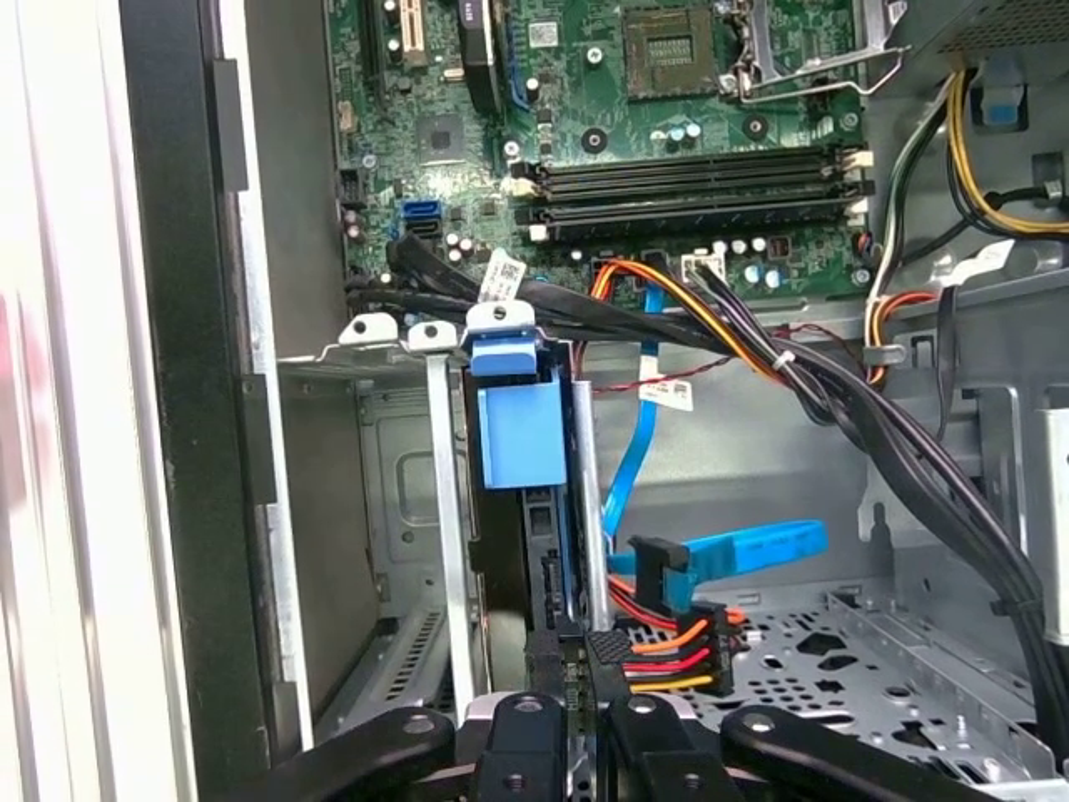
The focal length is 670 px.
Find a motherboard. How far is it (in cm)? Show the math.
Position in the image: (570, 134)
Opposite edges: (338, 150), (864, 150)
Span in pixels = 864 - 338 = 526 px
Physical span ≈ 24.0 cm
Distance = focal length * physical span / span in pixels = 670 * 24.0 / 526 = 30.6 cm
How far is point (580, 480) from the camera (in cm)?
18.2
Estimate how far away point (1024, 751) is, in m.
0.185
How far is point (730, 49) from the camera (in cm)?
30.5
